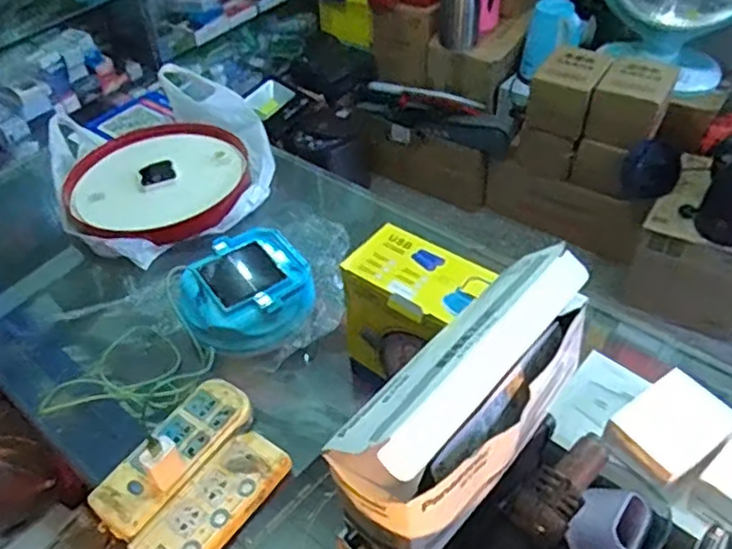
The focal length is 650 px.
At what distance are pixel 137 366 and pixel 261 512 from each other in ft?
1.01

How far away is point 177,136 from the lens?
1.13 meters

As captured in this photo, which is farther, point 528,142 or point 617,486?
point 528,142

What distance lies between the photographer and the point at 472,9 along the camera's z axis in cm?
216.0

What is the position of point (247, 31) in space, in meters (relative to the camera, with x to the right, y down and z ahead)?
(-0.421, -0.864, 2.306)

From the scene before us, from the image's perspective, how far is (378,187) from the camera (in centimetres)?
253.3

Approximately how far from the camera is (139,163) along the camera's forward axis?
43.39 inches

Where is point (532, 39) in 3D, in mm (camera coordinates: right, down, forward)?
(543, -770, 2180)

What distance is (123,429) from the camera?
82.7cm

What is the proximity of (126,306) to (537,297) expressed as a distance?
0.63 meters

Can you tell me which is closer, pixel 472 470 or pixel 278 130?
pixel 472 470

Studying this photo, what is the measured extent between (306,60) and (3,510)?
191.9 cm

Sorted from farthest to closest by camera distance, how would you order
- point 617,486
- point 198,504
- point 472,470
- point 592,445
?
point 198,504 → point 617,486 → point 592,445 → point 472,470

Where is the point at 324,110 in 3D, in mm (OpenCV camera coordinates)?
(-146, -571, 2276)

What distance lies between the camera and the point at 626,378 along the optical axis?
671 millimetres

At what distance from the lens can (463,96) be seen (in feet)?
7.51

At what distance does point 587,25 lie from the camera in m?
2.21

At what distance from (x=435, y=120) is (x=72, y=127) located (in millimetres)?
1340

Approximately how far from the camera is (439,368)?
1.386ft

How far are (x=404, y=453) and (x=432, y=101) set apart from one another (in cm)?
198.6

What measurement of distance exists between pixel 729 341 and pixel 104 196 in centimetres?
165.5

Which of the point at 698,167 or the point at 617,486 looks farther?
the point at 698,167

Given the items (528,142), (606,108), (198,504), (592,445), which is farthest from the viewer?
(528,142)
